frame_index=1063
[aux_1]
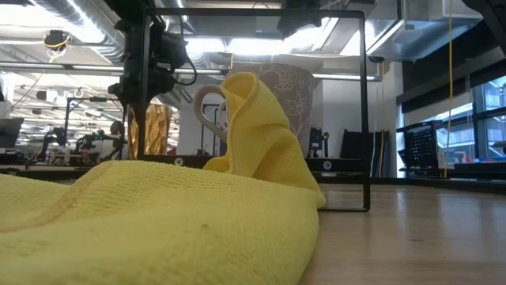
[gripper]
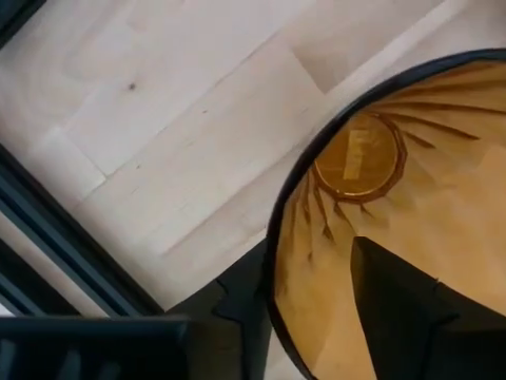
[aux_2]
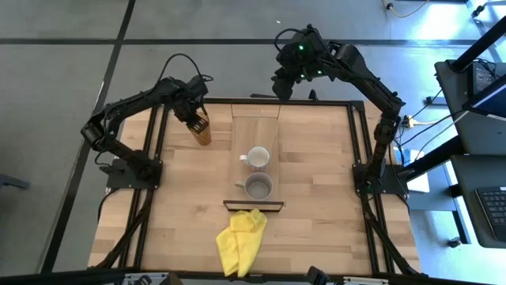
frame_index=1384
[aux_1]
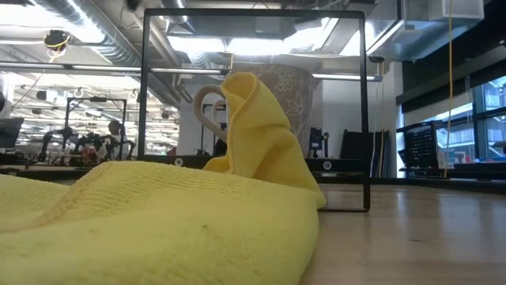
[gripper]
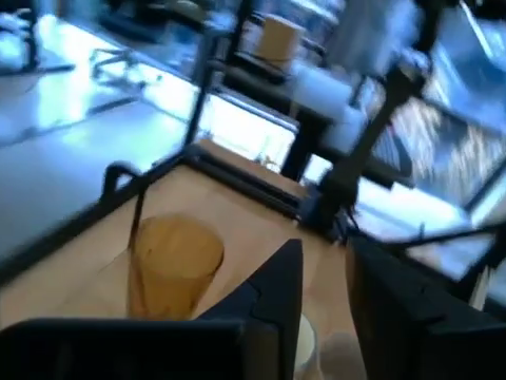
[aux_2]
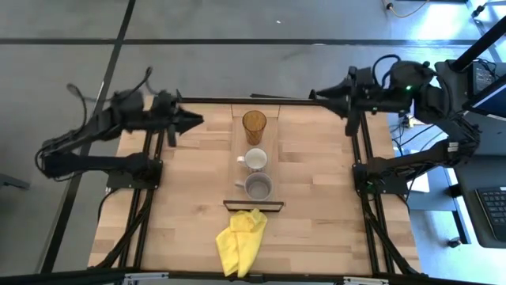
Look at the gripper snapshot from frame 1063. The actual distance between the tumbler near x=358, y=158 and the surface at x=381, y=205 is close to 35 millimetres.
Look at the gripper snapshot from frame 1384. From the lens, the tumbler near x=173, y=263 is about 367 millimetres away.
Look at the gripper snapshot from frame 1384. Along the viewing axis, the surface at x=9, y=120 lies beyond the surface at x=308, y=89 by 971 millimetres.
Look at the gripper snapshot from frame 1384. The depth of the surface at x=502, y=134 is 2515 millimetres.
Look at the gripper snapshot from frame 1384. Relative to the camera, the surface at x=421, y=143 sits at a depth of 2756 millimetres.
